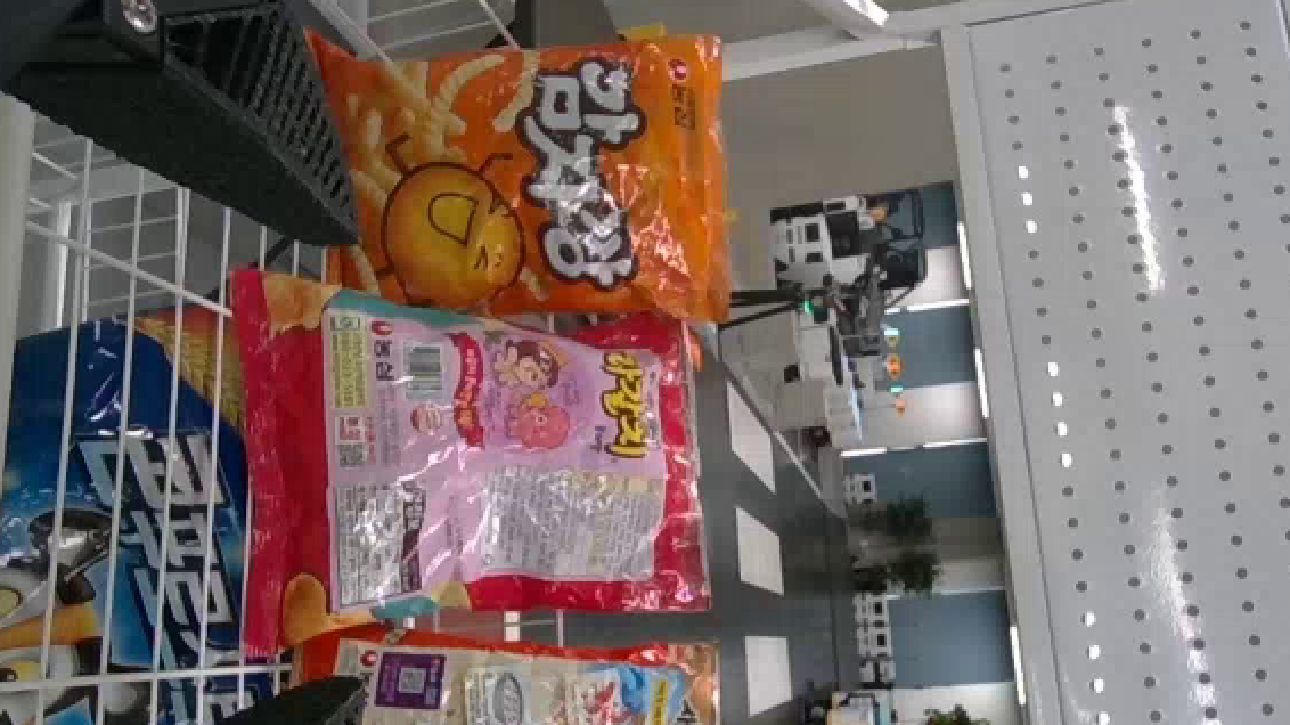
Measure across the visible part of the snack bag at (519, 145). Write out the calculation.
True size ~ 13.8 cm
Edge pixels: (518, 310), (520, 50)
Size in the image = sqrt((520 - 518)**2 + (310 - 50)**2) = 260 px
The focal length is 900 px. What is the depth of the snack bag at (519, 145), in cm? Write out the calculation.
Distance from the camera = focal length * true size / size in the image = 900 * 13.8 / 260 = 47.8 cm
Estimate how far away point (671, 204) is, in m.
0.498
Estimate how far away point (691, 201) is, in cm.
50.4
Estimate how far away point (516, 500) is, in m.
0.455
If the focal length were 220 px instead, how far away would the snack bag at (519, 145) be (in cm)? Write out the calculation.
Distance from the camera = focal length * true size / size in the image = 220 * 13.8 / 260 = 11.7 cm
